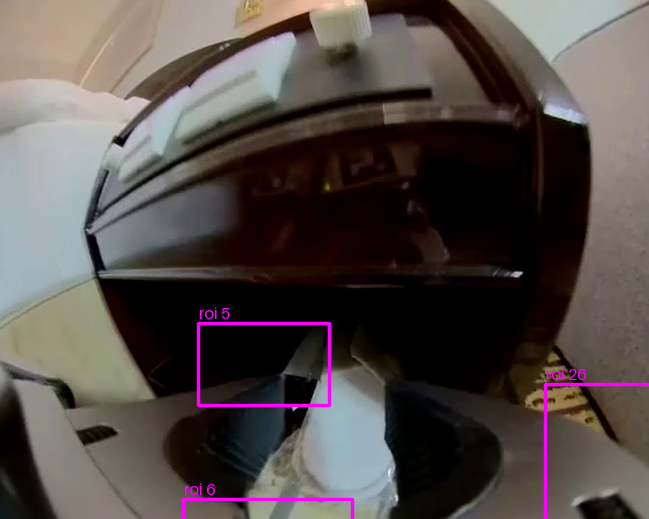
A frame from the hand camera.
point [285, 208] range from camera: 10.0 cm
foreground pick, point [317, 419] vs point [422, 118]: Point [422, 118]
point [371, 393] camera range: 16.8 cm
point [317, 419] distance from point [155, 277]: 19.3 cm
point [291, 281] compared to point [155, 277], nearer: Point [291, 281]
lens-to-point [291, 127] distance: 9.0 cm
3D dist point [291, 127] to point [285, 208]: 4.0 cm
